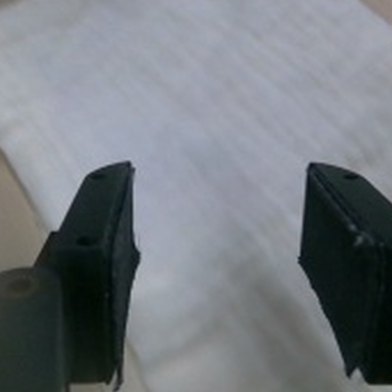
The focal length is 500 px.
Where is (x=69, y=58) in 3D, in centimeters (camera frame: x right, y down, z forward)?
(-5.0, -5.5, 19.4)

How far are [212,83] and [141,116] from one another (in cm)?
2.9

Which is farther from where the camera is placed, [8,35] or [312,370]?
[8,35]

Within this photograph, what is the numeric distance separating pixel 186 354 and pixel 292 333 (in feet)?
0.098

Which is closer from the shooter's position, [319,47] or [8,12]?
[319,47]

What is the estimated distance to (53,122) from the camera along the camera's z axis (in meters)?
0.180

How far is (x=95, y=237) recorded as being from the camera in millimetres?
74

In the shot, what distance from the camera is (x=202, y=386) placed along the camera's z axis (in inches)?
5.40

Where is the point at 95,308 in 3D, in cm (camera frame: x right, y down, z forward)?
(-1.5, 1.6, 7.3)

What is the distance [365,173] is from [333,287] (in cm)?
8.1

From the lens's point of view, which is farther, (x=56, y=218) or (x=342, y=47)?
(x=342, y=47)

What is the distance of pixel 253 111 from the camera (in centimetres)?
17.5

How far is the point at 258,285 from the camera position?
148 millimetres

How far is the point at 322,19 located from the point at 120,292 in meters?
0.151

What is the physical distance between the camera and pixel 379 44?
0.182m

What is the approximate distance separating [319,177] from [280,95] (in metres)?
0.087

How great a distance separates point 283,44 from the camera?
0.187 meters

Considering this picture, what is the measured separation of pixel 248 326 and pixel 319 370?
0.022m

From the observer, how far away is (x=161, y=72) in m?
0.186

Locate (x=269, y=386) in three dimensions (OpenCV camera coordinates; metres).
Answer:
(0.019, 0.050, 0.136)

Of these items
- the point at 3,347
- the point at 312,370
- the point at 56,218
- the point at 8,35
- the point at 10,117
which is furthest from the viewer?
the point at 8,35

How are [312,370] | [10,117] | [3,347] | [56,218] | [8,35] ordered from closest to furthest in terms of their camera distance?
[3,347]
[312,370]
[56,218]
[10,117]
[8,35]

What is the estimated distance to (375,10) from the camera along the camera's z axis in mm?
191
